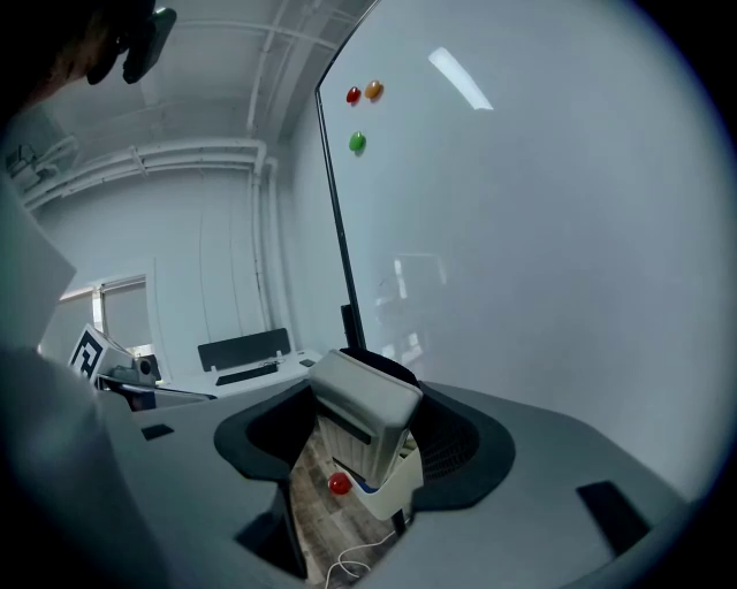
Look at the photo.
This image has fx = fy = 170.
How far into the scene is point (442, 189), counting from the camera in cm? 12.4
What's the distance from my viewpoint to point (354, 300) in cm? 27.0
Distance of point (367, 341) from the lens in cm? 25.8
